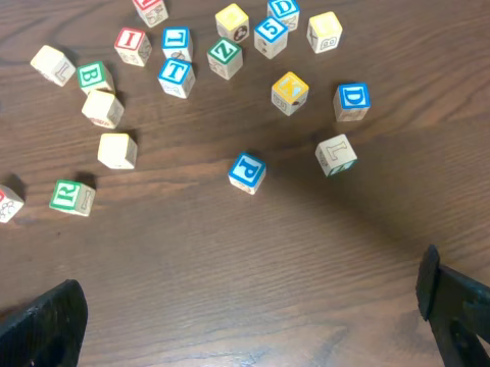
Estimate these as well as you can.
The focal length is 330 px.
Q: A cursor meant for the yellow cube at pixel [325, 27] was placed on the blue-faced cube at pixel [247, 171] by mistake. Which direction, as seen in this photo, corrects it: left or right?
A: Right
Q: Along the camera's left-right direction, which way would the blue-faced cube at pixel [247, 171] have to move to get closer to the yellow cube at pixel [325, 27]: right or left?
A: Right
